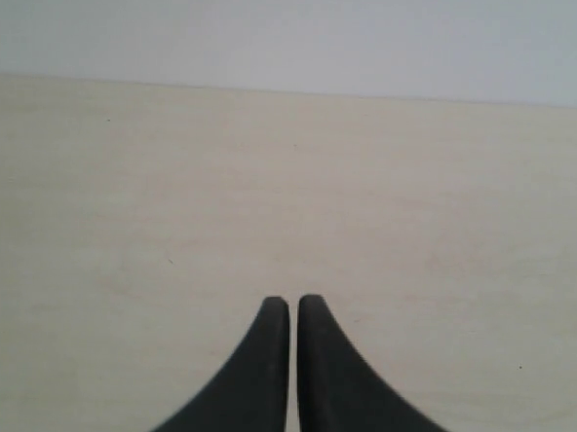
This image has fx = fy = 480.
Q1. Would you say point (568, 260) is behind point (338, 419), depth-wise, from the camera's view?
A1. yes

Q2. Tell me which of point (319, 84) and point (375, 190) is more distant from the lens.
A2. point (319, 84)

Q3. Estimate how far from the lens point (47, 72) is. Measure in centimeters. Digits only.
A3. 67.0

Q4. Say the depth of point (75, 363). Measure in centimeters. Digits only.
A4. 30.9

